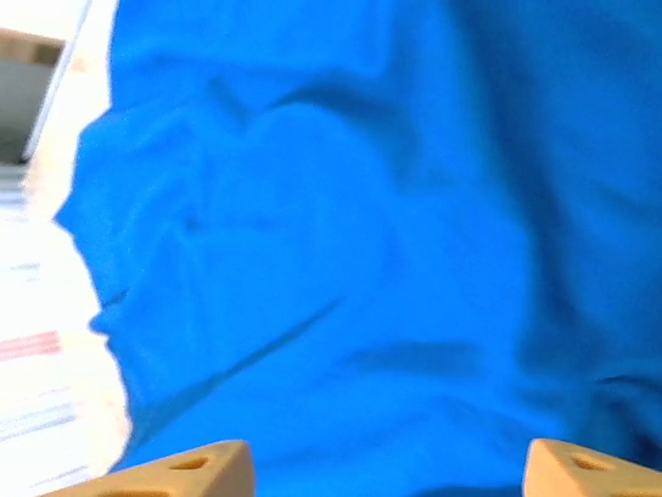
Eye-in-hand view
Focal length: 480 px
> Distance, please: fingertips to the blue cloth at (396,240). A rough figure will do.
approximately 5 in
